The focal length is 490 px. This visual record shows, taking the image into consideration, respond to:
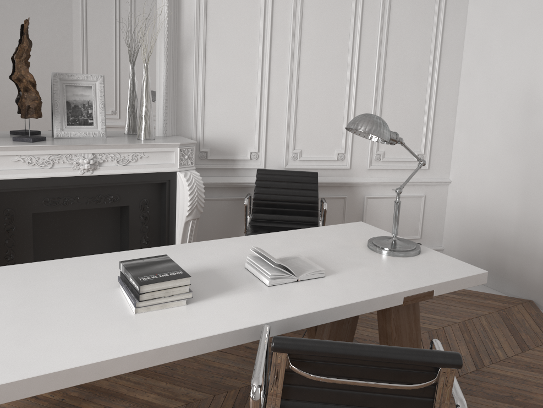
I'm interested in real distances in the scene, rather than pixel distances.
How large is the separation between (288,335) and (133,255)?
130cm

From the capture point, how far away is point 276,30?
3.73 meters

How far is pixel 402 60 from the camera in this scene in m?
4.06

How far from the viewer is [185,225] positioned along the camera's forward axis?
3.41 metres

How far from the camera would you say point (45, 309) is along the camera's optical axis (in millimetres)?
1722

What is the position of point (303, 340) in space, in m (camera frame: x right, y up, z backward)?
(0.08, -0.34, -1.26)

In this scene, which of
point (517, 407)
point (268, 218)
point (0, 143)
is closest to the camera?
point (517, 407)

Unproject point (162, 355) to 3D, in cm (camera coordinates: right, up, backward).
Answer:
(-34, -46, -154)

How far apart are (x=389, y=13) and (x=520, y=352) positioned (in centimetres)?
269

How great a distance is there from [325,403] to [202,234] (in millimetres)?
2691

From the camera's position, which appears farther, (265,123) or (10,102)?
(265,123)

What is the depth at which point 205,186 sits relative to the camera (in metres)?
3.86

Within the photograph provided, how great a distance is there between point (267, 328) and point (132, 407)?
1.16m

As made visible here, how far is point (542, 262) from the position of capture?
3.77 meters

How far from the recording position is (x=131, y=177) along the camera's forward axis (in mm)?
3210

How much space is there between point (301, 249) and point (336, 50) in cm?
208

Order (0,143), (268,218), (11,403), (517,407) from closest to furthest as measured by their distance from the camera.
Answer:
(11,403)
(517,407)
(0,143)
(268,218)

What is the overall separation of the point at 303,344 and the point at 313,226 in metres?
2.48

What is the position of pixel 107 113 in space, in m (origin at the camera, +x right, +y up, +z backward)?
(-1.16, 0.64, -3.40)

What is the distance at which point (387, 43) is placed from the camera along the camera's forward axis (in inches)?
157

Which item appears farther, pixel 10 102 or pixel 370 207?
pixel 370 207

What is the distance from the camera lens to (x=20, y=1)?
2977mm

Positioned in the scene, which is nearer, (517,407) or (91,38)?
(517,407)
